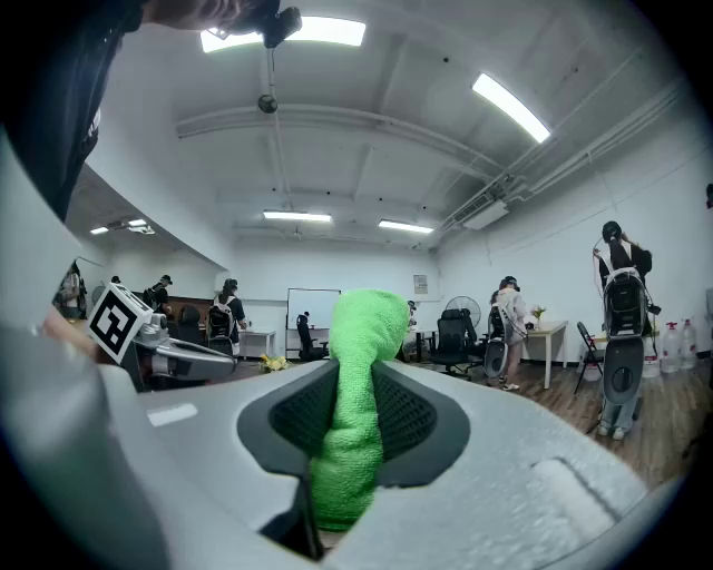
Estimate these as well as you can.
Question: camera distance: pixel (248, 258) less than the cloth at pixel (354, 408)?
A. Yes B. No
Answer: B. No

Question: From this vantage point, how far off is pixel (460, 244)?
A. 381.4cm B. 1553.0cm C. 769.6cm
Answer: A. 381.4cm

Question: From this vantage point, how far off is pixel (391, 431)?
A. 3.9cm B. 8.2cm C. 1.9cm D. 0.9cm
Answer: B. 8.2cm

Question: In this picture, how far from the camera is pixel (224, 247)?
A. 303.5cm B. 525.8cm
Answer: A. 303.5cm

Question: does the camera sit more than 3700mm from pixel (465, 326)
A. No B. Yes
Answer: A. No

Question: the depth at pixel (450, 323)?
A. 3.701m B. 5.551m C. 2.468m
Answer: C. 2.468m

